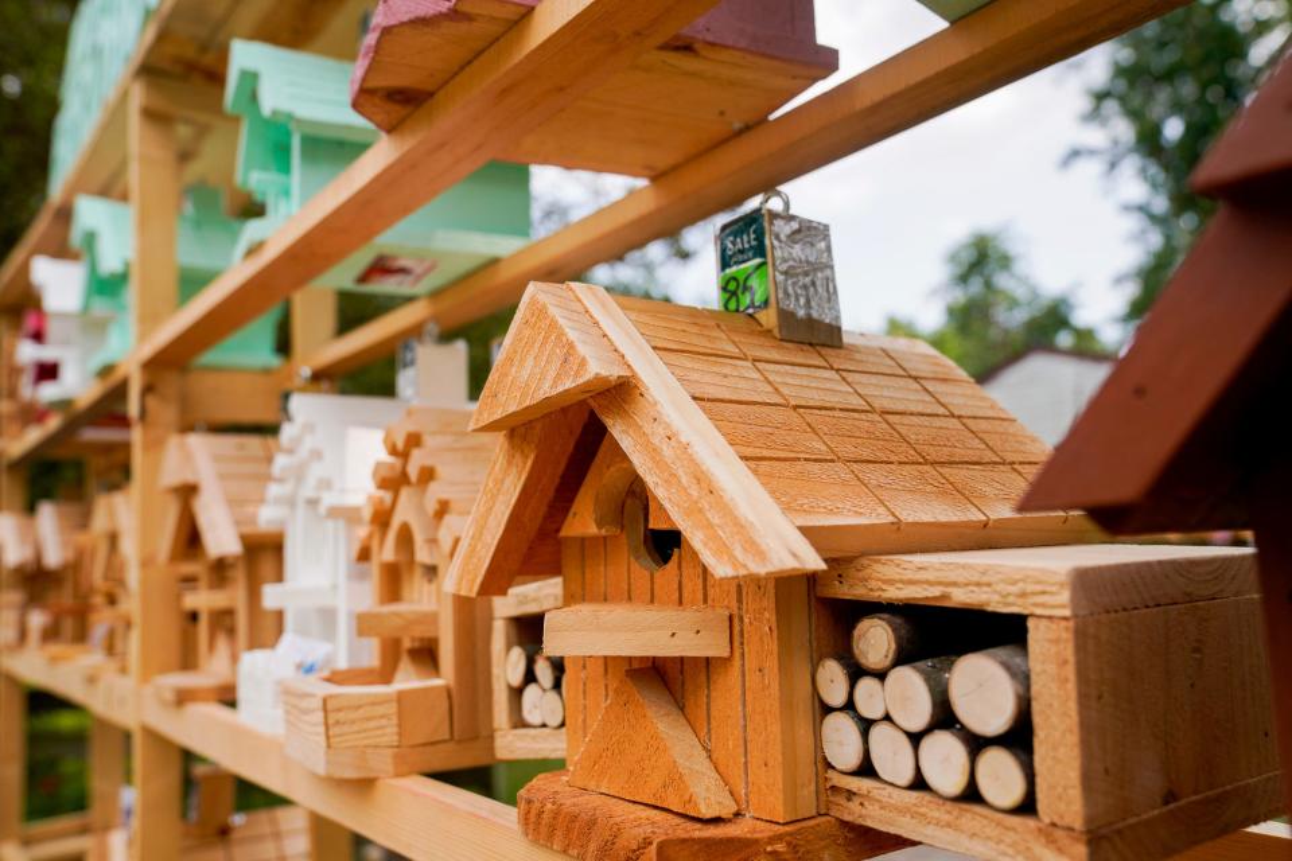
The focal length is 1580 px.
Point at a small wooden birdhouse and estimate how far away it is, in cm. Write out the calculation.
Location: (409, 622)
Edges: (382, 775), (447, 409)
Span in pixels = √((447 − 382)² + (775 − 409)²) = 372 px
True span ≈ 20.7 cm
Distance = focal length × true span ÷ span in pixels = 1580 × 20.7 ÷ 372 = 87.9 cm
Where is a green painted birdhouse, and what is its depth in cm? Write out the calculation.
Location: (335, 137)
Edges: (225, 86), (489, 261)
Span in pixels = √((489 − 225)² + (261 − 86)²) = 317 px
True span ≈ 20.2 cm
Distance = focal length × true span ÷ span in pixels = 1580 × 20.2 ÷ 317 = 100.7 cm
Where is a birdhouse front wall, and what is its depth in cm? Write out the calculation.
Location: (709, 690)
Edges: (564, 540), (817, 782)
Span in pixels = √((817 − 564)² + (782 − 540)²) = 350 px
True span ≈ 14.8 cm
Distance = focal length × true span ÷ span in pixels = 1580 × 14.8 ÷ 350 = 66.8 cm
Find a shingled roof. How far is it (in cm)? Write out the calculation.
Location: (773, 435)
Edges: (498, 365), (1090, 526)
Span in pixels = √((1090 − 498)² + (526 − 365)²) = 614 px
True span ≈ 26.7 cm
Distance = focal length × true span ÷ span in pixels = 1580 × 26.7 ÷ 614 = 68.7 cm
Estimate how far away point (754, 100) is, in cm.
78.4
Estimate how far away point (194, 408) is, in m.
1.286
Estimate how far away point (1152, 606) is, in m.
0.607
